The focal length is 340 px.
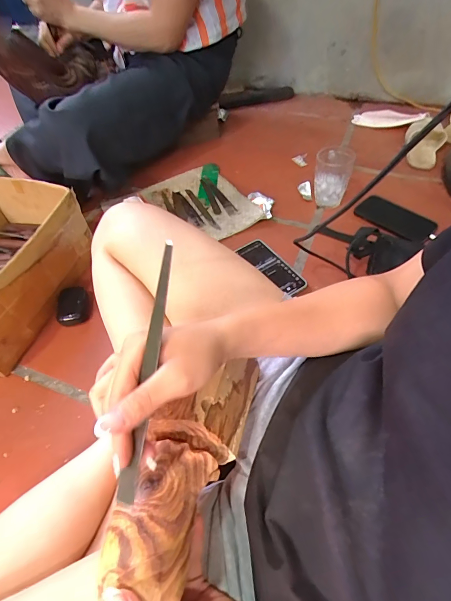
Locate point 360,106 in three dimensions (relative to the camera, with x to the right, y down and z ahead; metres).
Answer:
(0.460, -0.661, 1.150)

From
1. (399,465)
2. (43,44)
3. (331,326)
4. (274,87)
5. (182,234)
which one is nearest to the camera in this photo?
(399,465)

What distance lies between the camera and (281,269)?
67.5 centimetres

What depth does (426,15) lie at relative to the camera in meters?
0.999

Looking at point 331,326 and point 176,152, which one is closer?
point 331,326

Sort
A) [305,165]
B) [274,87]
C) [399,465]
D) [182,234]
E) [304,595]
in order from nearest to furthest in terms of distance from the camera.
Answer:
[399,465] → [304,595] → [182,234] → [305,165] → [274,87]

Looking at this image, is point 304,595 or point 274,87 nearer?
point 304,595

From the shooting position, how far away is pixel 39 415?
530mm

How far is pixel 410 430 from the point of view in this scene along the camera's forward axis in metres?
0.194

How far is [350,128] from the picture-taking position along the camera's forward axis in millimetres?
1085

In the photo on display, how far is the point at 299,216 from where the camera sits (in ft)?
2.617

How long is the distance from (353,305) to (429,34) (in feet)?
3.833

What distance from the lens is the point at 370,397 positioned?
274 mm

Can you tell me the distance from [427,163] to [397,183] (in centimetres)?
12.2

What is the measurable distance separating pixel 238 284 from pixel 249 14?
40.17 inches

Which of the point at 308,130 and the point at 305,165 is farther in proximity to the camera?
the point at 308,130

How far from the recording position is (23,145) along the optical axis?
0.729 meters

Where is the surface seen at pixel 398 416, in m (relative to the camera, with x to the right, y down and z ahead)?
(0.105, 0.071, 0.206)

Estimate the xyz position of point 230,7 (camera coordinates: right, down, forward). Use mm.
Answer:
(12, -748, 862)

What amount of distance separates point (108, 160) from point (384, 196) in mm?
692

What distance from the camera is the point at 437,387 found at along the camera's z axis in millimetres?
194

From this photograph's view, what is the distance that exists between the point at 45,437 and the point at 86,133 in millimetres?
601

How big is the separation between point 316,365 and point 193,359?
0.521 ft
